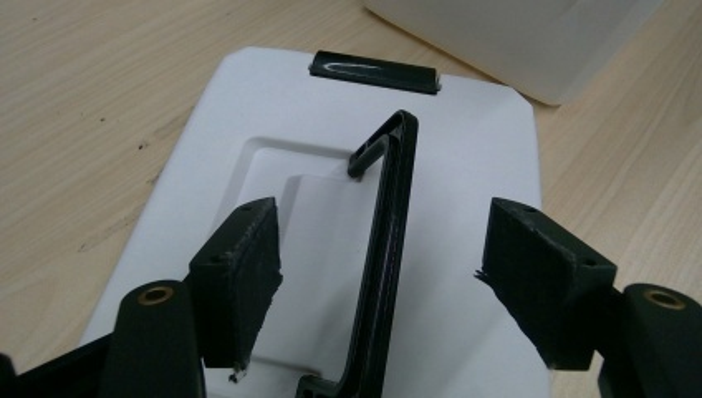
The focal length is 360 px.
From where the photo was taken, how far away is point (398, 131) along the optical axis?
134 mm

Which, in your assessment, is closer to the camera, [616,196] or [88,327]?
[88,327]

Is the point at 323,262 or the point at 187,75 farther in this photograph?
the point at 187,75

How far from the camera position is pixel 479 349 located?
0.451 ft

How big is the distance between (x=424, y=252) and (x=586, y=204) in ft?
0.345

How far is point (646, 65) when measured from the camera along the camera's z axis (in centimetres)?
23.8

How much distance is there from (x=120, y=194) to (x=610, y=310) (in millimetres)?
215

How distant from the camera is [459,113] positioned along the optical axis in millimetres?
182

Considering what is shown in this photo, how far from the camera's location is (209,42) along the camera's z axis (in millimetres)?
243

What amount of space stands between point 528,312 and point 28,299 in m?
0.212

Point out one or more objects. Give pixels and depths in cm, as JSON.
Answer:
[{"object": "black latch", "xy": [375, 72], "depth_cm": 18.9}, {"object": "black handle", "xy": [389, 216], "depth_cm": 11.0}, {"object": "bin", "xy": [530, 42], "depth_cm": 19.0}]

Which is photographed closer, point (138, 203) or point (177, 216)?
point (177, 216)

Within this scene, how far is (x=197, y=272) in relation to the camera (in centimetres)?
6.8

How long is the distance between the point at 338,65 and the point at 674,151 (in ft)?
0.659

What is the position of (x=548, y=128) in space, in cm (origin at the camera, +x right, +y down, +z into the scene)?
(11.8, -4.2, 21.4)

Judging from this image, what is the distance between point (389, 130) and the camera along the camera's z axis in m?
0.141

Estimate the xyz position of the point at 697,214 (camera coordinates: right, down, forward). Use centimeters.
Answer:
(18.5, 0.8, 19.0)

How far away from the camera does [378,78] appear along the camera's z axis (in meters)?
0.188
